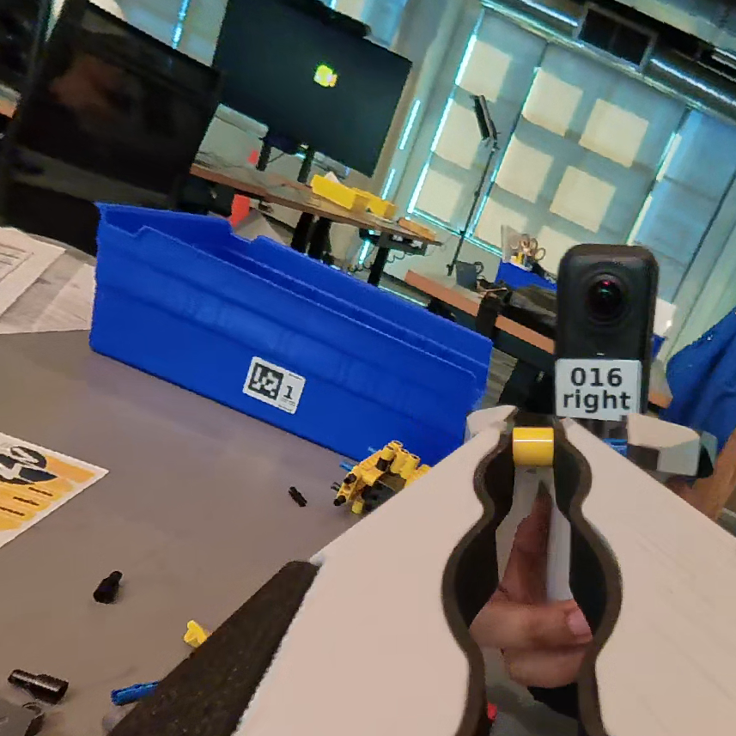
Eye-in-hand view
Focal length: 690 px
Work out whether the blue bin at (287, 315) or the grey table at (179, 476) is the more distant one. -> The blue bin.
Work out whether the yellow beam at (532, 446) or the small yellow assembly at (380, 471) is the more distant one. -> The small yellow assembly.
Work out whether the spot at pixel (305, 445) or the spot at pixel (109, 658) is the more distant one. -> The spot at pixel (305, 445).
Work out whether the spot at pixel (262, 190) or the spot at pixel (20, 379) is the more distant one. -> The spot at pixel (262, 190).
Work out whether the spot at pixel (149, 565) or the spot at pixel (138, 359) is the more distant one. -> The spot at pixel (138, 359).
